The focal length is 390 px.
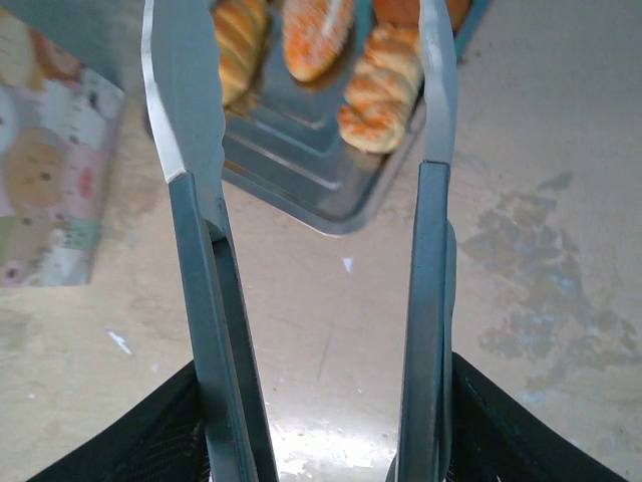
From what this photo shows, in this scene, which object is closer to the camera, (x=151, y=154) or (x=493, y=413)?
(x=493, y=413)

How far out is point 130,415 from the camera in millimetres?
65

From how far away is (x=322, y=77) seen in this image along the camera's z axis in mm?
388

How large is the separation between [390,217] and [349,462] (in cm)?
22.5

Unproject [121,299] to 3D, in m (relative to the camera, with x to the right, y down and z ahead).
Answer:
(-0.202, 0.062, 0.396)

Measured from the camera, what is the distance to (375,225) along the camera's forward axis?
368 millimetres

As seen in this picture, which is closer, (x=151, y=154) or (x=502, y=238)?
(x=502, y=238)

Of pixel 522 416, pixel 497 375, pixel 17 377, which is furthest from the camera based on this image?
pixel 17 377

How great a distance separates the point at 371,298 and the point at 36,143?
31.3 cm

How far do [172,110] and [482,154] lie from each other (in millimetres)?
327

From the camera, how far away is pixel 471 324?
0.35 meters

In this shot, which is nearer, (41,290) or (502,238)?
(502,238)

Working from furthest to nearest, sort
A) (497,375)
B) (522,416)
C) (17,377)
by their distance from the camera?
1. (17,377)
2. (497,375)
3. (522,416)

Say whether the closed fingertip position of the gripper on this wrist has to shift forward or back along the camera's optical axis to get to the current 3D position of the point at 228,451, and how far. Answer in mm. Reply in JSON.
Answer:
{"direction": "back", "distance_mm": 22}

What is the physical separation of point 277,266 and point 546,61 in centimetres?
31.5

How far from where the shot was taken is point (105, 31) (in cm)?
42.9

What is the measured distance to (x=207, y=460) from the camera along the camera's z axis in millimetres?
85

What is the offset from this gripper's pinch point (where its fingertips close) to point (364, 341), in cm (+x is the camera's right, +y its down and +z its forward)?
(3.8, 6.1, 26.3)

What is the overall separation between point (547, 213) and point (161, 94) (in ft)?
1.15

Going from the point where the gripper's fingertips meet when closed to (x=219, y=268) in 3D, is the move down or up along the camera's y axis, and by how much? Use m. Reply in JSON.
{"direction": "up", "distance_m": 0.026}

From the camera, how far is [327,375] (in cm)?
36.1

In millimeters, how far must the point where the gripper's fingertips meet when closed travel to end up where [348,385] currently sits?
281

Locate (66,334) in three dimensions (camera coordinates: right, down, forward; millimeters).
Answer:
(-262, 99, 400)

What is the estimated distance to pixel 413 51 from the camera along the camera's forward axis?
1.083ft

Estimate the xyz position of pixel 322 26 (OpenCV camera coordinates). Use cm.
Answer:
(0.1, -18.6, 34.3)

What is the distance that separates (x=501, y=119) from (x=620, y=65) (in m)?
0.11

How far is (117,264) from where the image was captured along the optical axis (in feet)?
1.31
